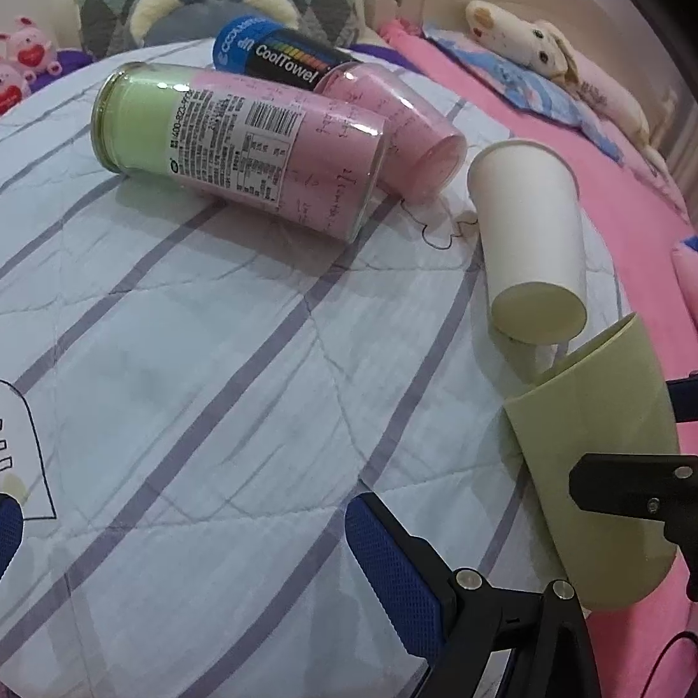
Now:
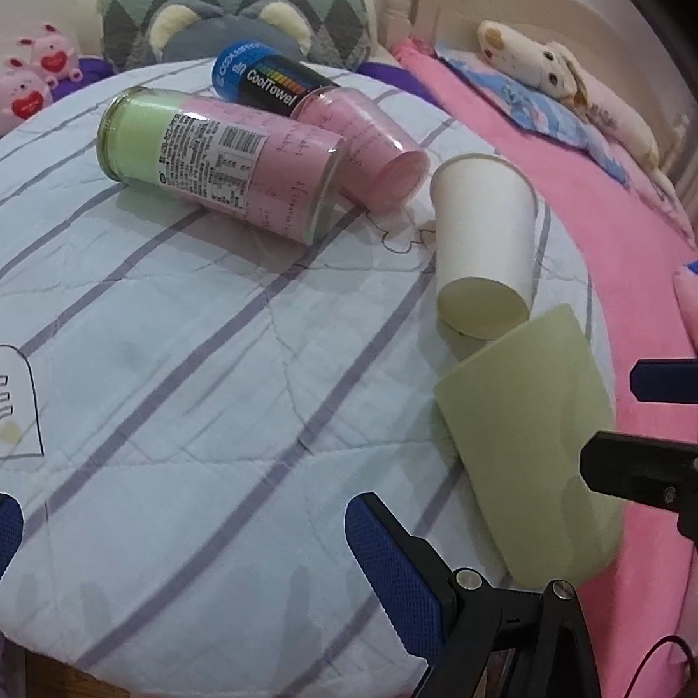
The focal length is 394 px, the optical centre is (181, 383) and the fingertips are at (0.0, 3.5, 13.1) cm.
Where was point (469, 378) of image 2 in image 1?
[551, 393]
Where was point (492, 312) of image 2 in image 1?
[551, 317]
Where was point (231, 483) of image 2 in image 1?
[288, 538]
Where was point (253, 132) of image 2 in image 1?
[286, 109]
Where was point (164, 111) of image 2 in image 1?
[172, 87]
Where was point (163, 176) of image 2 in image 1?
[175, 164]
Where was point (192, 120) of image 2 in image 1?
[209, 95]
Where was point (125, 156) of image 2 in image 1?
[127, 142]
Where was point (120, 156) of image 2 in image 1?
[120, 143]
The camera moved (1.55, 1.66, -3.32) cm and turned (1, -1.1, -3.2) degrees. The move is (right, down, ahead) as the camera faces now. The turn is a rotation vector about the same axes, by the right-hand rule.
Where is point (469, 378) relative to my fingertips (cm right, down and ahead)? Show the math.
Match in image 1: (551, 393)
Lens distortion: too large to triangulate
Depth by eye ≈ 12.1 cm
Right of the camera ≈ 11.0 cm
Down from the camera ≈ -0.2 cm
From the fingertips = (right, down, depth) - fingertips = (11.0, -0.2, 12.1) - (0.0, 3.5, 13.1) = (11.0, -3.7, -1.0) cm
Would the fingertips close on that exact spot? no
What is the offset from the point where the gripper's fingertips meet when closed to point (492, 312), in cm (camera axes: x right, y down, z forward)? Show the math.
Match in image 1: (551, 317)
Lens distortion: too large to triangulate
Depth by eye ≈ 14.3 cm
Right of the camera ≈ 15.0 cm
Down from the camera ≈ -3.4 cm
From the fingertips = (right, down, depth) - fingertips = (15.0, -3.4, 14.3) - (0.0, 3.5, 13.1) = (15.0, -6.9, 1.2) cm
Would the fingertips close on that exact spot? no
